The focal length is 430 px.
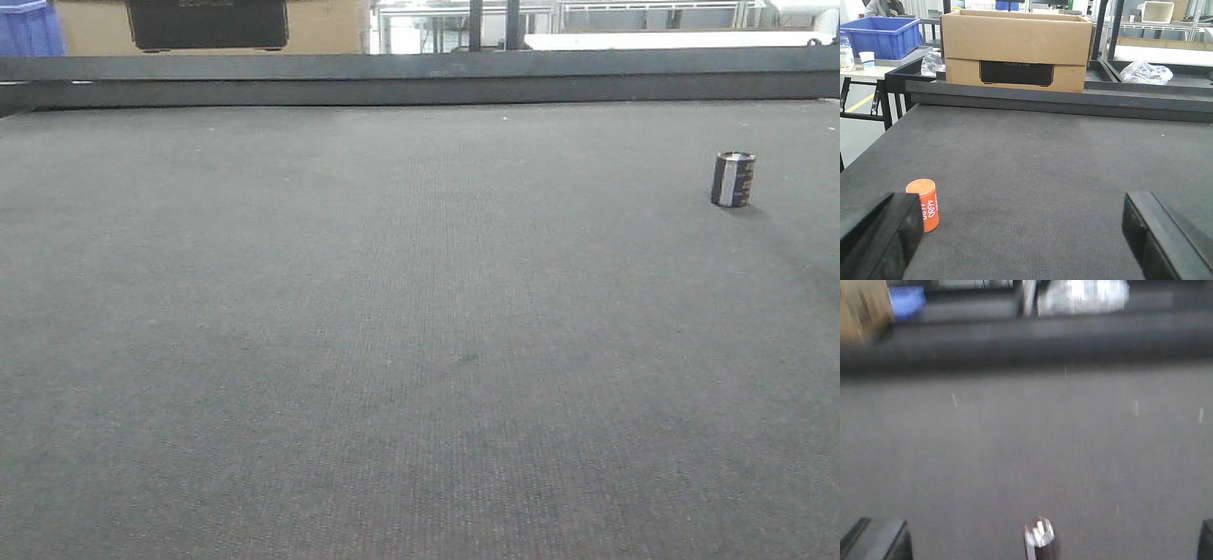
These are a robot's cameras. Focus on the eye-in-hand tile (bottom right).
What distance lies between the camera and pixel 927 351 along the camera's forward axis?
857 millimetres

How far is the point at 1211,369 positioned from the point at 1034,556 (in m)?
0.533

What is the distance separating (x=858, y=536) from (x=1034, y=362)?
2.524 feet

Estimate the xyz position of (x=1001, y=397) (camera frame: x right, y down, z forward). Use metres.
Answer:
(-0.043, -0.038, 0.737)

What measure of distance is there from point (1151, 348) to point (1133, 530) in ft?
1.582

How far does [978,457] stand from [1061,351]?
1.136 ft

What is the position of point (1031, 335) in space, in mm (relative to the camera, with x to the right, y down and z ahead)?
(10, -165, 838)

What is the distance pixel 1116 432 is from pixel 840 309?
0.627m

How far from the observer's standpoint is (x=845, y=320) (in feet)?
2.974

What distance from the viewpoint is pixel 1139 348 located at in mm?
830

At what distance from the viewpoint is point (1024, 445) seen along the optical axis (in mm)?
601

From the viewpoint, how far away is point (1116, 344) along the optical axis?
831 mm

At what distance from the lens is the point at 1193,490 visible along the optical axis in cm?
48.7

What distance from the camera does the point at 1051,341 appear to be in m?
0.838

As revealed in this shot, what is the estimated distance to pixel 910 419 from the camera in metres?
0.698

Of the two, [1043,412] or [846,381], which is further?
[846,381]

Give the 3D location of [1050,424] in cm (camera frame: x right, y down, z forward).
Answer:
(3.5, 0.7, 64.3)

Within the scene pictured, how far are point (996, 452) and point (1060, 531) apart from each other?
0.179m

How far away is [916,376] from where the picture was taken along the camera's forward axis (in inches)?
33.75

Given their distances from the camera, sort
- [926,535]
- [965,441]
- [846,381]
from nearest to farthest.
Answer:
[926,535] → [965,441] → [846,381]

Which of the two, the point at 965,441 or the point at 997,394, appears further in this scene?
the point at 997,394

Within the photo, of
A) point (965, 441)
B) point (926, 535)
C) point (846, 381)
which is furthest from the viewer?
point (846, 381)

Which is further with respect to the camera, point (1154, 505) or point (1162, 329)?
point (1162, 329)
